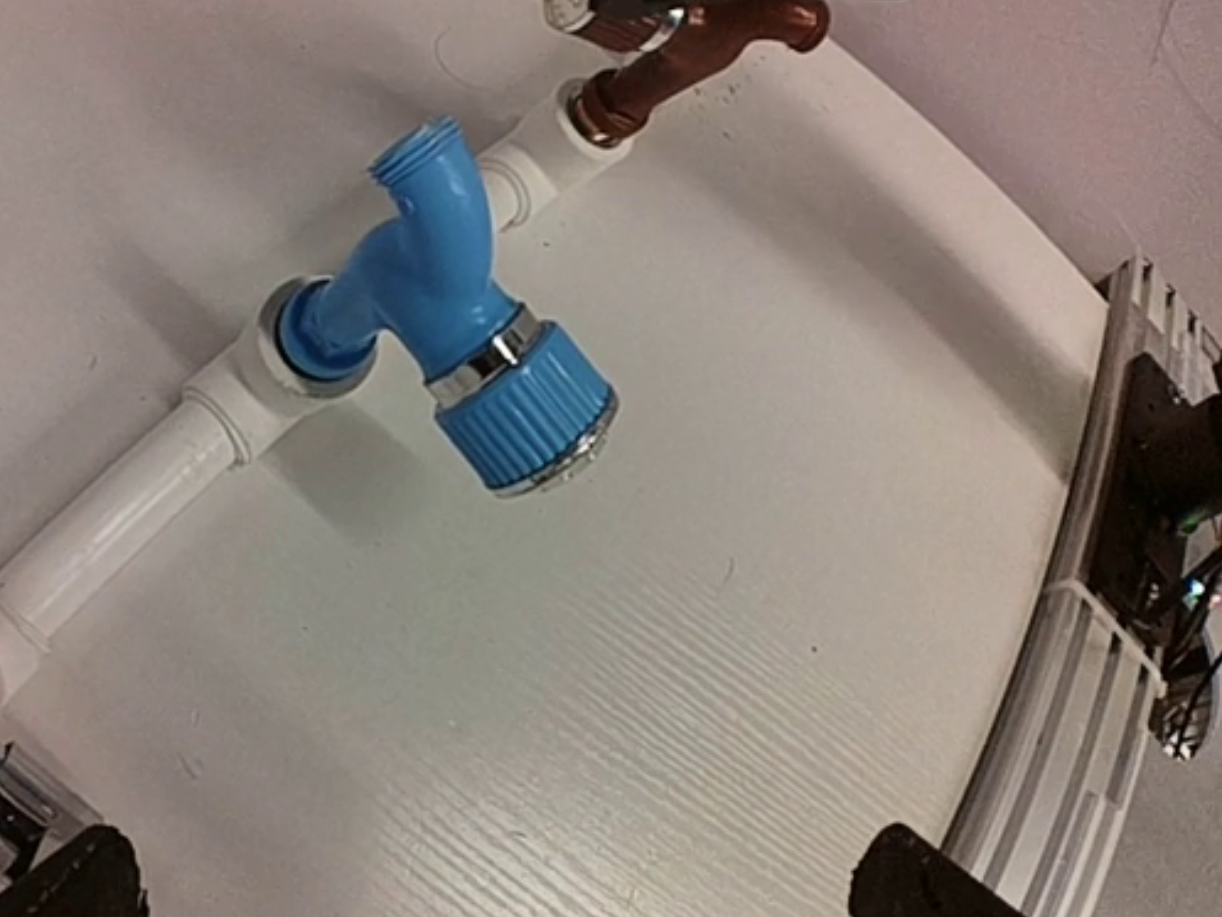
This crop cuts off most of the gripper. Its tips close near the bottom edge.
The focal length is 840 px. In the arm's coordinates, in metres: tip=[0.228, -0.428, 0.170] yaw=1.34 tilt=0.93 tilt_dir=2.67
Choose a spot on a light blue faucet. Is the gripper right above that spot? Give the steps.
Light blue faucet: at (529, 409)
Going straight down, the gripper lands at: (345, 846)
Error right in the picture ~ 0.022 m
Error up in the picture ~ 0.097 m
Picture right, in the arm's axes = (cos(yaw), sin(yaw)) = (cos(1.34), sin(1.34)) = (0.229, 0.973)
Picture up, in the arm's axes = (-sin(yaw), cos(yaw)) = (-0.973, 0.229)
Move = error right * picture right + error up * picture up = 0.022 * (0.229, 0.973) + 0.097 * (-0.973, 0.229) = (-0.089, 0.044) m
Goal = tip + move = (0.228, -0.428) + (-0.089, 0.044) = (0.139, -0.384) m
Distance to move = sqrt((-0.089)**2 + 0.044**2) = 0.099 m
Lined up (within 0.02 m)? 0.099 >= 0.02, so no
